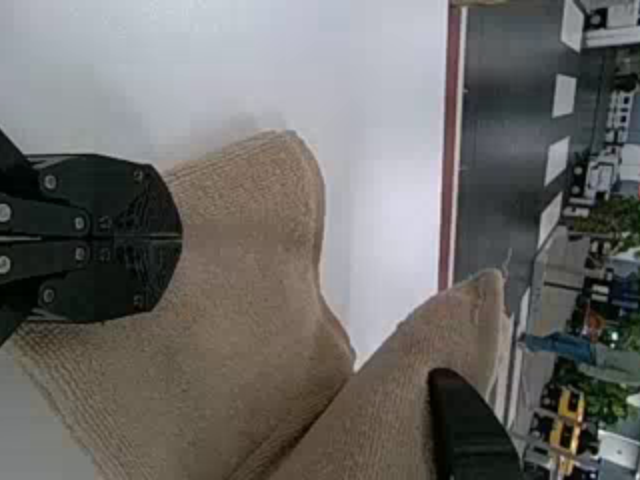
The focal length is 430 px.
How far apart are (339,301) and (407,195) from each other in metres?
0.14

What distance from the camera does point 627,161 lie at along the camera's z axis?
11520mm

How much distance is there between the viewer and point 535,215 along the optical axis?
5.66 meters

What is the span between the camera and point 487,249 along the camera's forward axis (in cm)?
400.2

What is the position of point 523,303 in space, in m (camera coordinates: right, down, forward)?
(2.771, 0.861, 5.857)

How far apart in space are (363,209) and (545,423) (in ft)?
29.20

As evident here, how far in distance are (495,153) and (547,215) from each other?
3309 millimetres

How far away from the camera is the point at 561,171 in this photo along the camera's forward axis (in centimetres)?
688.3

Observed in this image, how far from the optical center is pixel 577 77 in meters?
6.90

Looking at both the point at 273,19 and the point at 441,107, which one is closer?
the point at 273,19

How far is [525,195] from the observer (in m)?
4.97

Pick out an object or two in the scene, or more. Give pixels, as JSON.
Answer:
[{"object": "towel", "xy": [231, 271]}]

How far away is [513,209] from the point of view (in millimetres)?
4590

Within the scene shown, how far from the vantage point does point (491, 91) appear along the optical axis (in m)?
3.43

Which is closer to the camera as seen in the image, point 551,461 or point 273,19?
point 273,19

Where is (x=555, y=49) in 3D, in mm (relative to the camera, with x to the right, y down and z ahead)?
(2914, -2372, 5276)

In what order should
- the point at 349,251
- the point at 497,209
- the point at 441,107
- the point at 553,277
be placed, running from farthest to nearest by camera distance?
the point at 553,277 > the point at 497,209 > the point at 441,107 > the point at 349,251

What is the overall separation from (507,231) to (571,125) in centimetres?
384.7
